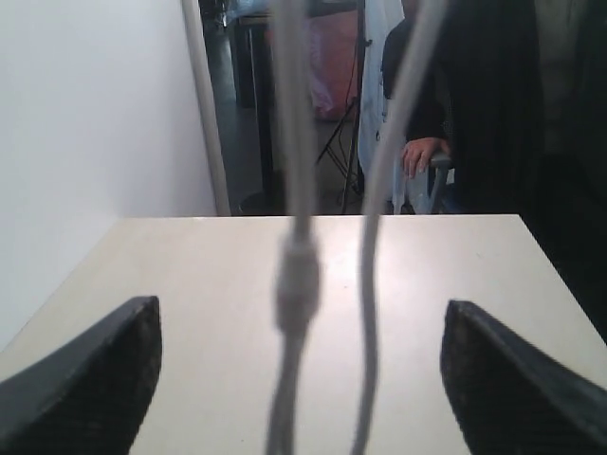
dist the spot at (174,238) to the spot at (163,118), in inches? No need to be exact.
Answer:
14 inches.
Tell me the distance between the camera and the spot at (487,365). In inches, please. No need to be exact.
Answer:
4 inches.
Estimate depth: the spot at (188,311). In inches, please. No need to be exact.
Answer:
24 inches.
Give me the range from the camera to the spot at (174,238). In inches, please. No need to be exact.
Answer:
30 inches.
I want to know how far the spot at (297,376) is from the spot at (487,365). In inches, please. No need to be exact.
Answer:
17 inches.
